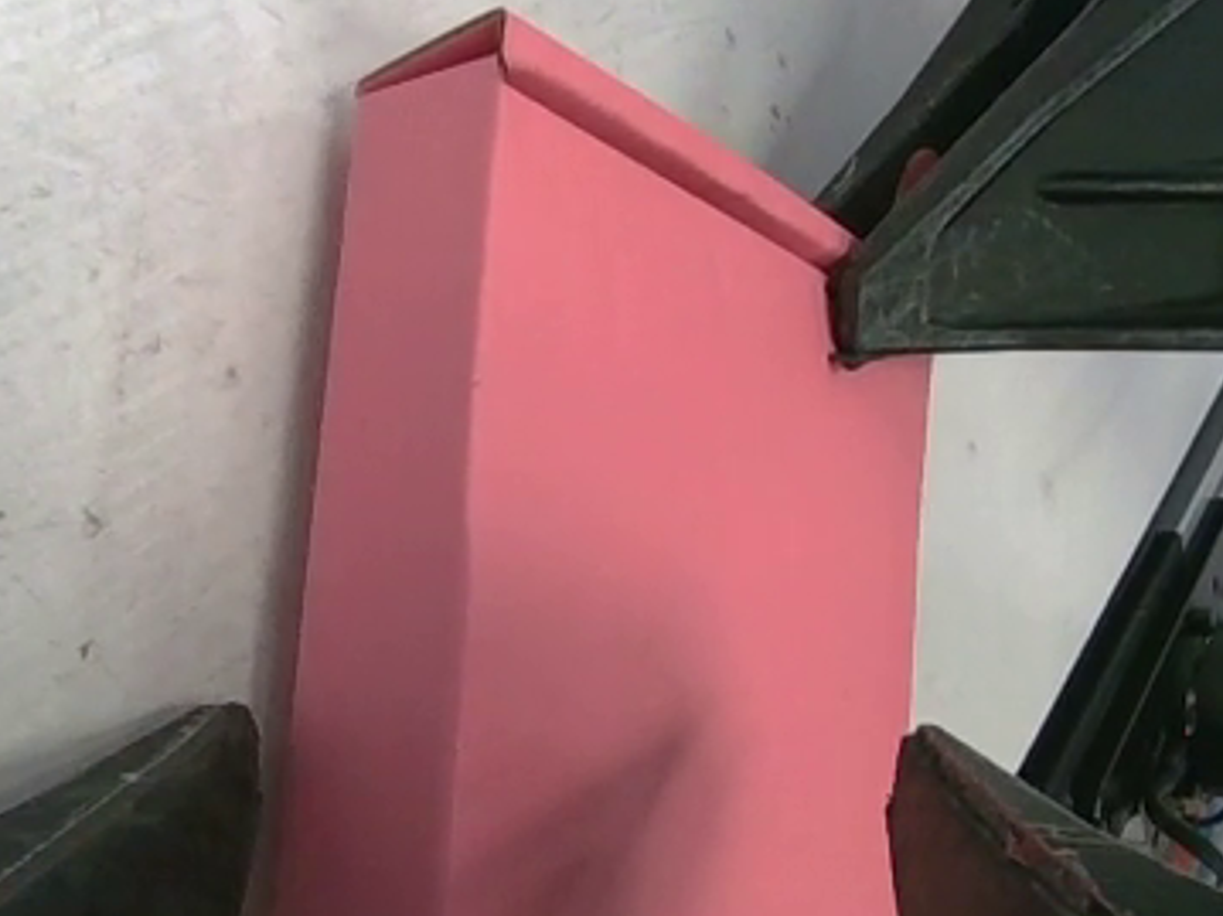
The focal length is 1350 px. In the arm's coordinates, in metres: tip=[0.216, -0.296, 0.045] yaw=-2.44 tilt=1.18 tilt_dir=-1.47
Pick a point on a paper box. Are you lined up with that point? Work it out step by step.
Paper box: pixel (597, 716)
Going straight down, the gripper lands at: (564, 748)
Gap right in the image ≈ 0.004 m
Gap up in the image ≈ 0.003 m
Image right, in the arm's axes = (cos(yaw), sin(yaw)) = (cos(-2.44), sin(-2.44)) = (-0.764, -0.645)
Image up, in the arm's axes = (-sin(yaw), cos(yaw)) = (0.645, -0.764)
Move = gap right * image right + gap up * image up = 0.004 * (-0.764, -0.645) + 0.003 * (0.645, -0.764) = (-0.001, -0.005) m
Goal = tip + move = (0.216, -0.296) + (-0.001, -0.005) = (0.215, -0.301) m
Length of the move = sqrt((-0.001)^2 + (-0.005)^2) = 0.005 m
Lined up (within 0.02 m)? 0.005 < 0.02, so yes
